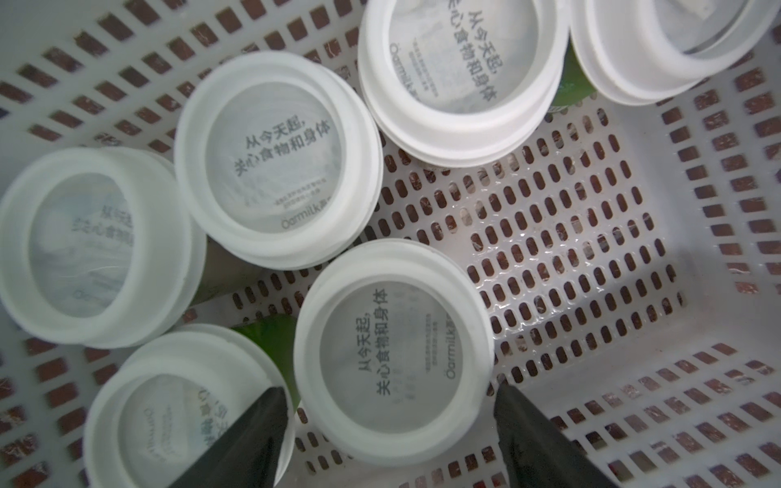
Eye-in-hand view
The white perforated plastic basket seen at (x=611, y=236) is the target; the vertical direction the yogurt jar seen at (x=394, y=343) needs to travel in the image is up.
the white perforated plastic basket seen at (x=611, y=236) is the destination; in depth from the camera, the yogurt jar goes farther
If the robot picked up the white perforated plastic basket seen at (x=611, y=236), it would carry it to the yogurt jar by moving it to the left in the frame.
